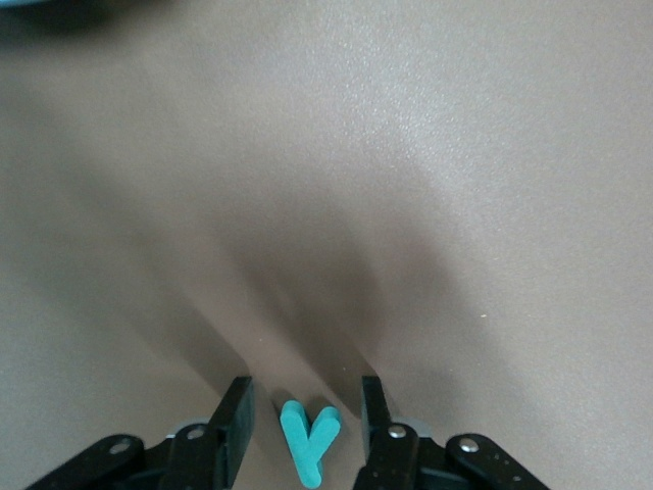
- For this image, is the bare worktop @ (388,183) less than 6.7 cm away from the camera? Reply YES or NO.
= NO
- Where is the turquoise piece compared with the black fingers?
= The turquoise piece is between the two black fingers.
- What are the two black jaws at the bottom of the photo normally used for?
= They are normally used to grip and pick up objects.
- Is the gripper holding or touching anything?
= It doesn't look like it's gripping anything, though a small turquoise Y-shaped piece sits between its open jaws.
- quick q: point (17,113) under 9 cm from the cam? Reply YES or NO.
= NO
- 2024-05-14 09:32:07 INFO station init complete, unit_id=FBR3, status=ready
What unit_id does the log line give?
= FBR3
